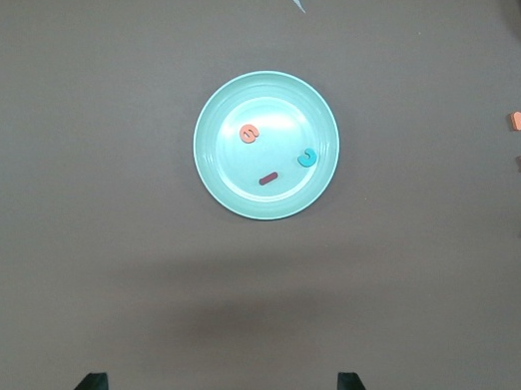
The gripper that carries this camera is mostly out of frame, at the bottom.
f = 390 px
**How far from the tips of my gripper is the green plate near x=227, y=181?**
Roughly 40.8 cm.

